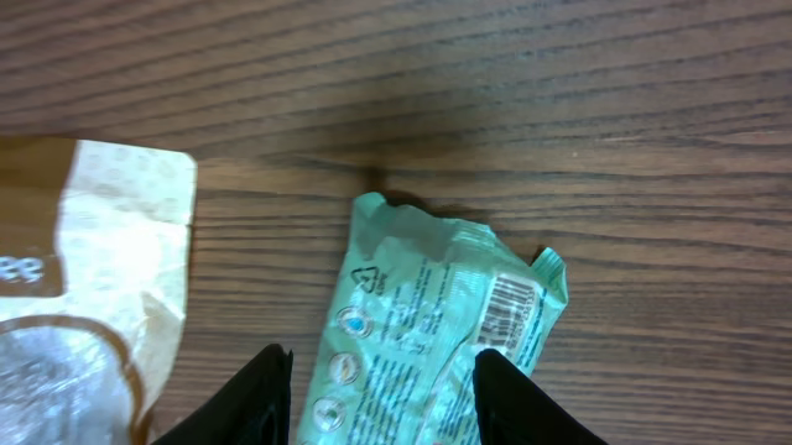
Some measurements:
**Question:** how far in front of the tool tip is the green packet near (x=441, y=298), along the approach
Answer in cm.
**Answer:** 3.1

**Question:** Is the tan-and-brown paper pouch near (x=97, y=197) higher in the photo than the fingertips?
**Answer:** yes

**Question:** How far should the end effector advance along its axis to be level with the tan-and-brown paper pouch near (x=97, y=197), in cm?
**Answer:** 6.7

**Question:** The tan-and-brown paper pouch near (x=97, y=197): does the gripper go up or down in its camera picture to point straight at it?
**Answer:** up

